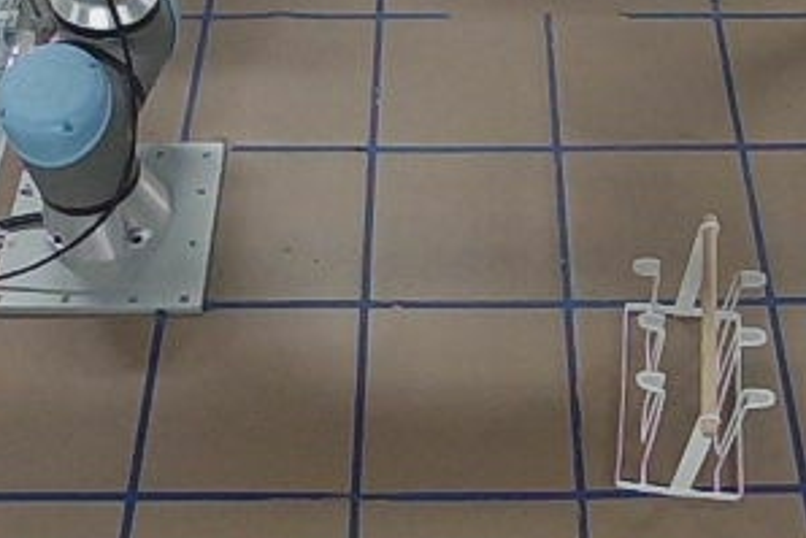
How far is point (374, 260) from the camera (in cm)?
121.5
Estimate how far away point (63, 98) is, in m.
1.026
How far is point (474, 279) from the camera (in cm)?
119.9
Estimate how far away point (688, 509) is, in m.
1.052
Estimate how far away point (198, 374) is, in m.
1.139
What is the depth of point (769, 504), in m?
1.054
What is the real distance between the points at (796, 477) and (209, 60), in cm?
93.8
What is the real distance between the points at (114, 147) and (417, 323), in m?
0.384
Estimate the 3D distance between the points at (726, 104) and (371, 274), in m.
0.539
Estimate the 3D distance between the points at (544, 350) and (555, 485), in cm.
16.7
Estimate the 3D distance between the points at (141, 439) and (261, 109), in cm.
48.9
